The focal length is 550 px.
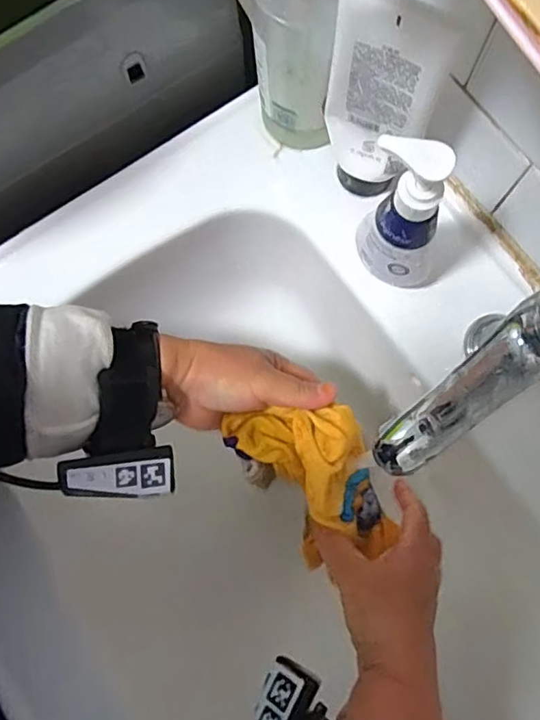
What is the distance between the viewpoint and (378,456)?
0.312 m

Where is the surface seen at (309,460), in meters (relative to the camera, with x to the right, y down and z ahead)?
(0.028, 0.067, 0.385)

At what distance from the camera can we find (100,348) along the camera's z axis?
341mm

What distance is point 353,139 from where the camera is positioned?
0.394m

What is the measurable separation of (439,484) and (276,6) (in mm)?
404

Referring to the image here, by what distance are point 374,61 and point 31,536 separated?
0.441 m

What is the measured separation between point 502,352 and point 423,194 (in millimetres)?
103

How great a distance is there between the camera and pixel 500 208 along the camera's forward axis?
0.409 m

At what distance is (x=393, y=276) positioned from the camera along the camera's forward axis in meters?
0.403

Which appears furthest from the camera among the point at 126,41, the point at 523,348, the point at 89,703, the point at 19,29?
the point at 89,703

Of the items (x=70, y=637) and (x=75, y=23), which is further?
(x=70, y=637)

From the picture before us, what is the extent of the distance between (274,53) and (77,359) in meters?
0.237

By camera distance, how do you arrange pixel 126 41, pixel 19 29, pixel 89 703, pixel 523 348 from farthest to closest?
pixel 89 703
pixel 126 41
pixel 19 29
pixel 523 348

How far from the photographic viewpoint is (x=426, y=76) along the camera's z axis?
12.17 inches

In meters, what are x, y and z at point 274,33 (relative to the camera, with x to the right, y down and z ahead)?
(0.003, -0.211, 0.332)

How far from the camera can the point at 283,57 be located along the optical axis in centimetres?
35.4

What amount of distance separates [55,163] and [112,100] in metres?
0.071

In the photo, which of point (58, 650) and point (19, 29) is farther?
point (58, 650)

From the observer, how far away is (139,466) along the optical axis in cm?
36.0

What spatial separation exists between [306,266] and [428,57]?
245mm

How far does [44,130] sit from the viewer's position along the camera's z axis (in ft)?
1.371

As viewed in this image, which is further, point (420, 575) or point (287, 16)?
point (420, 575)

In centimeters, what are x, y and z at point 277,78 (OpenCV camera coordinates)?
(0.6, -20.4, 37.6)
